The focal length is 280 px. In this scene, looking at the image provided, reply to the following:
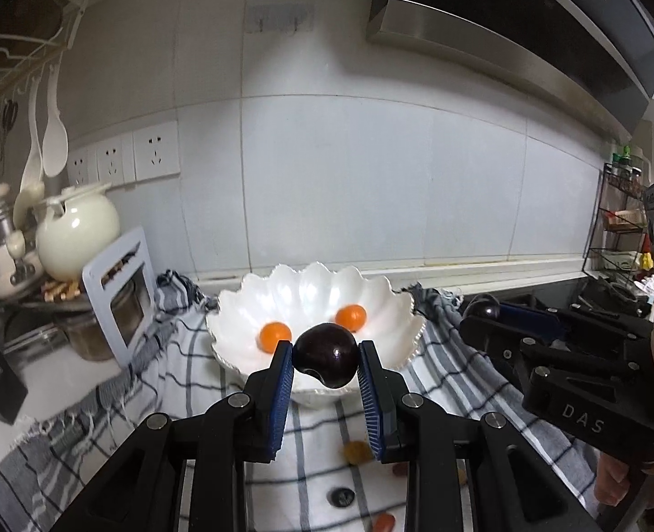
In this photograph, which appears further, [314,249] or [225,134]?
[314,249]

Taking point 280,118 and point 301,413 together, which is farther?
point 280,118

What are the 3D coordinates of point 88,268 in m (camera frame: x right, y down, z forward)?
(-0.279, 0.000, 0.237)

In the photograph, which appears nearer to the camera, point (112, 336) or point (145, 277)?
point (112, 336)

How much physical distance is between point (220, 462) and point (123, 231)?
0.52 meters

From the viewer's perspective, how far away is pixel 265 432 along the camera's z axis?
6.5cm

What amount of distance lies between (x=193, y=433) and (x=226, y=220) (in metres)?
0.43

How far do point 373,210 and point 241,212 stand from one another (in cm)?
22.9

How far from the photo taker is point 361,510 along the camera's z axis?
0.579 ft

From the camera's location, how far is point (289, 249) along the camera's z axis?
1.607ft

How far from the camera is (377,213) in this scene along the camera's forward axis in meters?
0.49

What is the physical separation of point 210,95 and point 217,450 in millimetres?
464

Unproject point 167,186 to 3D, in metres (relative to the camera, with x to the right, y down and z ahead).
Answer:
(-0.268, -0.136, 0.401)

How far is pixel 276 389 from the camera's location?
0.266 feet

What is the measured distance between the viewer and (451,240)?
53.7 cm

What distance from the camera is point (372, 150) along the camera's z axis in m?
0.44

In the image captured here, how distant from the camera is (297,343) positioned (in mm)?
115

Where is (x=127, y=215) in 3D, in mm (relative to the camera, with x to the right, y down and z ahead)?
(-360, -95, 403)

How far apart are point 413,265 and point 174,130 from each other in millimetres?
510

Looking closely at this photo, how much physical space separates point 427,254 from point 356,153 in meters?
0.25

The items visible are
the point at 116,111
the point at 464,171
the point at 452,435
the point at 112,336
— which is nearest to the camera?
the point at 452,435

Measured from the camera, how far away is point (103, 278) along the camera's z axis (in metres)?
0.29

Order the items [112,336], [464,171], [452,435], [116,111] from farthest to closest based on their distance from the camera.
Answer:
[464,171] → [116,111] → [112,336] → [452,435]
